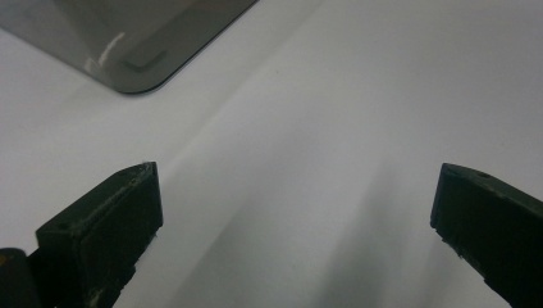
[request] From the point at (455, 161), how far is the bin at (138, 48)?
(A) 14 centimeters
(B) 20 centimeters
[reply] B
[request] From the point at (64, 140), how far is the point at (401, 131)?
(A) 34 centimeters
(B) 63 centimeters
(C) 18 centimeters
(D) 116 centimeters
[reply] C
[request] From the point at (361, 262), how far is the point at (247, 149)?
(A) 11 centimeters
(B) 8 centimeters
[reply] B
